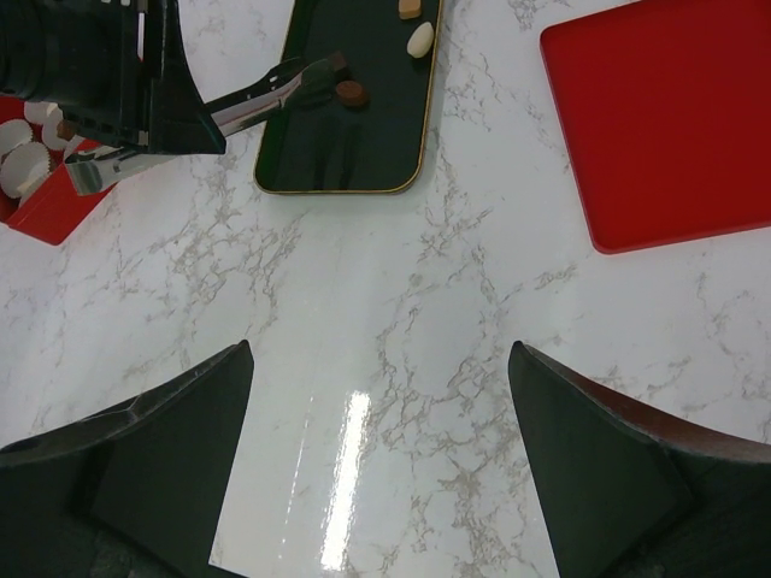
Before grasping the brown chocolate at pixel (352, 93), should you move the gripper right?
No

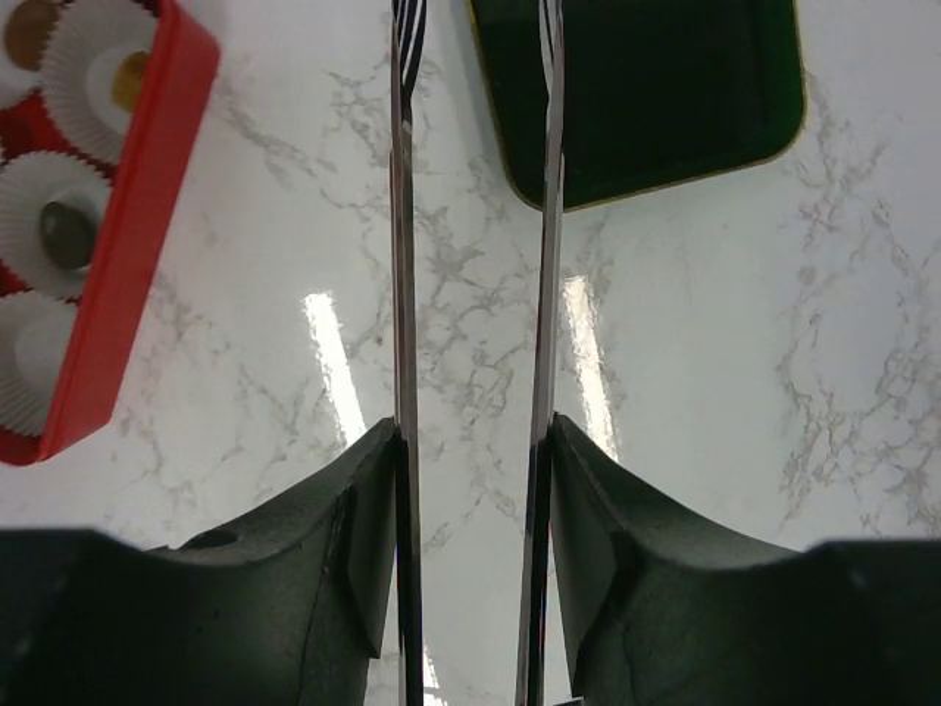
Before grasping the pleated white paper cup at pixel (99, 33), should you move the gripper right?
No

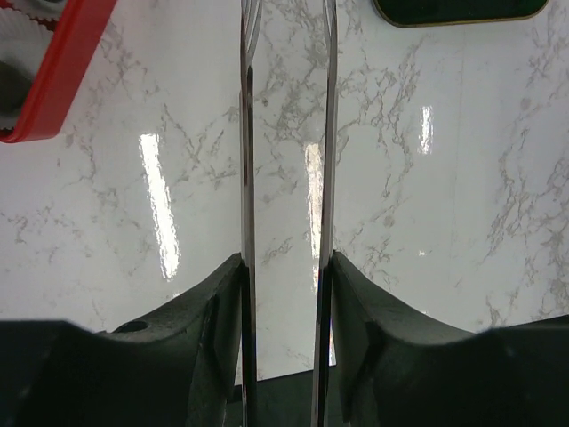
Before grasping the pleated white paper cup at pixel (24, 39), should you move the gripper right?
No

